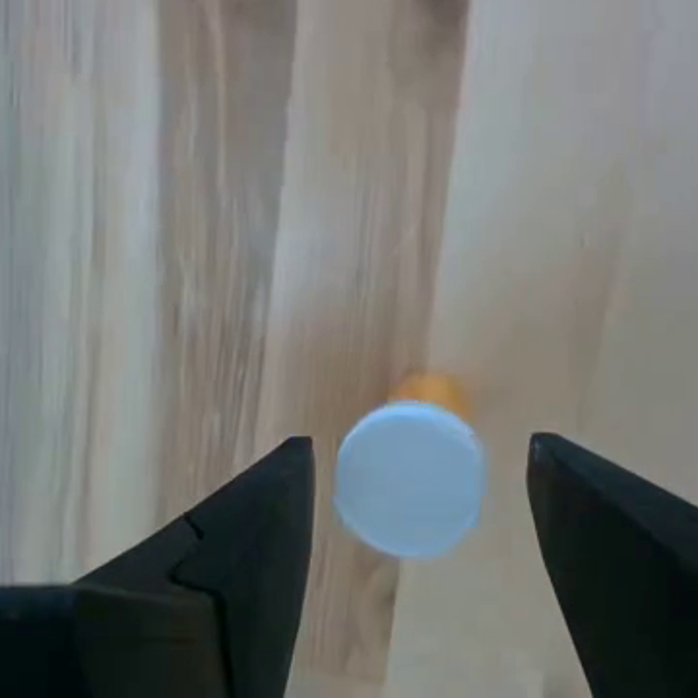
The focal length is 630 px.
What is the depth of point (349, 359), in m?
0.170
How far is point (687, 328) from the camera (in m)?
0.156
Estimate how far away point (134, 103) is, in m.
0.170
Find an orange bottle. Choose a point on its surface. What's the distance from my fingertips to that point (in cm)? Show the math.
Where the fingertips would meet: at (421, 465), depth ~ 11.0 cm
Orange bottle: at (412, 475), depth ~ 10.9 cm
Forward = object depth - fingertip depth = 10.9 - 11.0 = -0.1 cm
Right of the fingertips ~ -0.2 cm
Down from the fingertips ~ 0.2 cm
Total distance = sqrt(forward**2 + right**2 + down**2) = sqrt((-0.1)**2 + (-0.2)**2 + 0.2**2) = 0.3 cm
